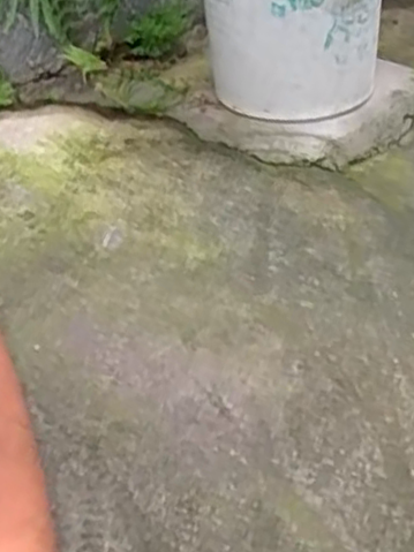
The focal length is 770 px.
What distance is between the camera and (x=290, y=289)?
2.815ft

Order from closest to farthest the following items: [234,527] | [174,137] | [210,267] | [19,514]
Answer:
[19,514] → [234,527] → [210,267] → [174,137]

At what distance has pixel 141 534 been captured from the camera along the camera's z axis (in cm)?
62.1

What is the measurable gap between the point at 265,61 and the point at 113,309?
0.510 meters

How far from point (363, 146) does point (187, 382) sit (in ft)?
1.903

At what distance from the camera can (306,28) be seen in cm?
105.9

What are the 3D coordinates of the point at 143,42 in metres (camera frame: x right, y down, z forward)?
(-0.110, -0.405, 1.305)

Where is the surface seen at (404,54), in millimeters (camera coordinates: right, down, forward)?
(388, -436, 1462)

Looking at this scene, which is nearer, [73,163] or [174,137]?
[73,163]

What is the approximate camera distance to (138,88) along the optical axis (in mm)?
1257

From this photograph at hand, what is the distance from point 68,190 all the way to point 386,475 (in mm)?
532

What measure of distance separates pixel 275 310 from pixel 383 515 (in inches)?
9.97

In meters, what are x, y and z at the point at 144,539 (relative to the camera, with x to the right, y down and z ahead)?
(-0.048, 0.204, 0.617)

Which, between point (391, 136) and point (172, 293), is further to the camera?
point (391, 136)

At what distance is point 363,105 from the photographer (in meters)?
1.193

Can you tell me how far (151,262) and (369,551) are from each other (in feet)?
1.285

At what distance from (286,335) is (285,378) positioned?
0.057 meters

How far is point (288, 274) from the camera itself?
34.71 inches

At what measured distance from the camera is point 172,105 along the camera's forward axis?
1.226 meters

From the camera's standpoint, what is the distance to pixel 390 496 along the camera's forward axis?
0.659 metres

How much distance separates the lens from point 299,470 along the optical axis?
67.5 centimetres

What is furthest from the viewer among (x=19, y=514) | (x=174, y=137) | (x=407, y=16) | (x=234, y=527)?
(x=407, y=16)

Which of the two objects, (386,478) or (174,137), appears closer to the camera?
(386,478)
